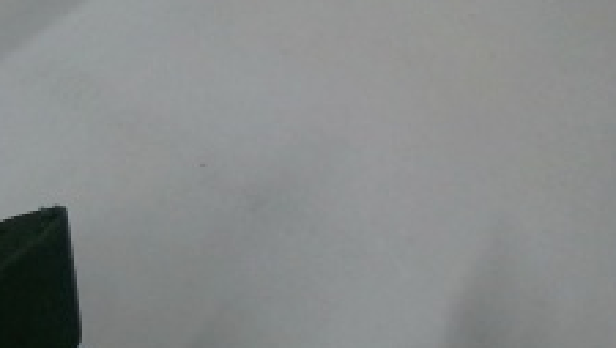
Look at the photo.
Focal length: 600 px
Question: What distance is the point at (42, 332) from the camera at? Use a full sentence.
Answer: The point at (42, 332) is at a depth of 7.7 cm.

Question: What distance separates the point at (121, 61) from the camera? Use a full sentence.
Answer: Seen from the camera, the point at (121, 61) lies at a depth of 17.2 cm.

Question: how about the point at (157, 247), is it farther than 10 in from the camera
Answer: No.

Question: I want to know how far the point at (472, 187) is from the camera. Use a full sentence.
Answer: In this image, the depth of the point at (472, 187) is roughly 16.1 cm.

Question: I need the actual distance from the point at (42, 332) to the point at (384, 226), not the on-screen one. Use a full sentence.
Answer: In the real scene, the point at (42, 332) and the point at (384, 226) are separated by 9.1 cm, point to point.

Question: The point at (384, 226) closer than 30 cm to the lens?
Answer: Yes.

